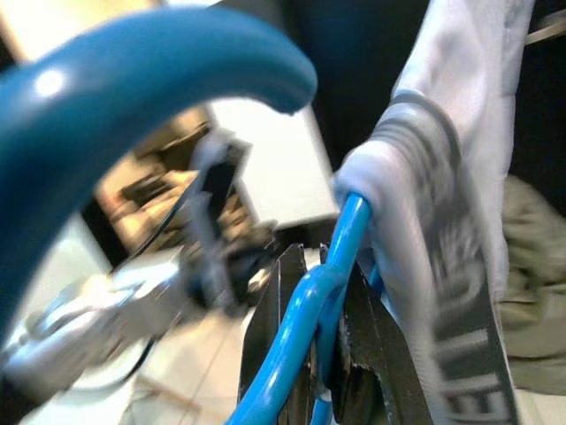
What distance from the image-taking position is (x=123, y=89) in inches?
2.44

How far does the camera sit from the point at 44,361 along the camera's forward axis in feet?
0.81

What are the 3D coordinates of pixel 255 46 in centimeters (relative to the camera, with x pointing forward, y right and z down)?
(7.7, -0.6, -3.4)

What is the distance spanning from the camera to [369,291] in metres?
0.08

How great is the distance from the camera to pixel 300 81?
8.3 centimetres

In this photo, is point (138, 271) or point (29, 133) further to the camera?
point (138, 271)

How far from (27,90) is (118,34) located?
0.059 feet

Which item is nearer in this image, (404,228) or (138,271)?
(404,228)

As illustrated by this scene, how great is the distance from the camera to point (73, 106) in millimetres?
60

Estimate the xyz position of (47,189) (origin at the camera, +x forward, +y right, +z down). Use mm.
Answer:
(61, -40, -3)

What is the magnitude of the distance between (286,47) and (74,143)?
49mm

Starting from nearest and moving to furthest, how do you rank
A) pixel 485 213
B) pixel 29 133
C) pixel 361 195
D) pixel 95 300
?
pixel 29 133, pixel 361 195, pixel 485 213, pixel 95 300

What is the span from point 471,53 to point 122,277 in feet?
0.87

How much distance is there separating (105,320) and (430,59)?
0.861 feet

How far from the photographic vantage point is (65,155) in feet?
0.20

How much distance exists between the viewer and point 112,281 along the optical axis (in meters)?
0.28

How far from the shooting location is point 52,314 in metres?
0.26

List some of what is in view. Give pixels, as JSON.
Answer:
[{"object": "blue plastic hanger", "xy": [311, 306]}]
